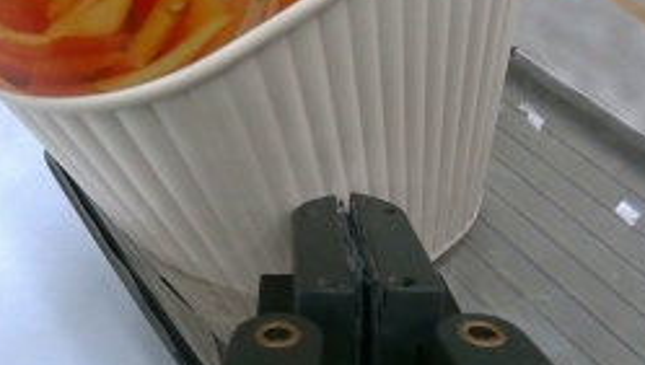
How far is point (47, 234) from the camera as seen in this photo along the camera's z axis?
200mm

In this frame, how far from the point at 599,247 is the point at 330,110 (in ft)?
0.38

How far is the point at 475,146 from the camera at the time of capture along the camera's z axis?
126 mm

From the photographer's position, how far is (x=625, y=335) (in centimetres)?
15.7

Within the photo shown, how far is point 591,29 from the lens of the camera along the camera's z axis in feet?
0.60

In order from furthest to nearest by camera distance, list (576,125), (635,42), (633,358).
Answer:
1. (576,125)
2. (635,42)
3. (633,358)

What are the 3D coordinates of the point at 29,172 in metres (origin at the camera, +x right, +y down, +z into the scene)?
(-0.116, -0.004, 0.217)

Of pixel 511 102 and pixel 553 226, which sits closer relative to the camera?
pixel 553 226

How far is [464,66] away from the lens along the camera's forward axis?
10.9 cm

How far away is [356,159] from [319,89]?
0.01 meters

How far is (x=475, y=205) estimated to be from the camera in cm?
16.6

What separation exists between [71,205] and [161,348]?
70 millimetres

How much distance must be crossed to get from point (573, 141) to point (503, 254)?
49mm

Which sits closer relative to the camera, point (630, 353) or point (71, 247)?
point (630, 353)

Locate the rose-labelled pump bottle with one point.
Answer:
(291, 94)

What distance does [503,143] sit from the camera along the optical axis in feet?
0.64

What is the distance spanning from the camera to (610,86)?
0.626 ft

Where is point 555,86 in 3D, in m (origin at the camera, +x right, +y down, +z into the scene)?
(0.082, -0.034, 0.204)
